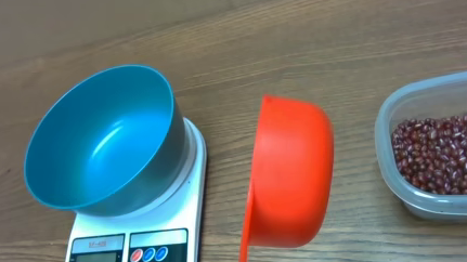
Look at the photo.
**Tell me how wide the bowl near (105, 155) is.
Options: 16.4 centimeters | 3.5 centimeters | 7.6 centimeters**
16.4 centimeters

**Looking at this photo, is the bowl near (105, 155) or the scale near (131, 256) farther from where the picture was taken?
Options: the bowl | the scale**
the bowl

